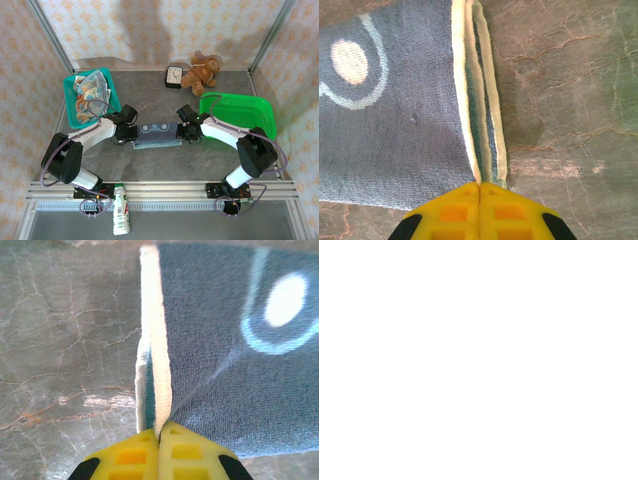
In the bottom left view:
1. What depth would a depth sensor at the camera report for the blue-grey towel @ (239, 375), in metres? Just the number.
0.123
2. I want to know how far pixel (249, 394) is from the camera. (Unit: metres) Just the number.
0.126
3. How far back from the lens is pixel (113, 276), in metres? Just the number.
0.101
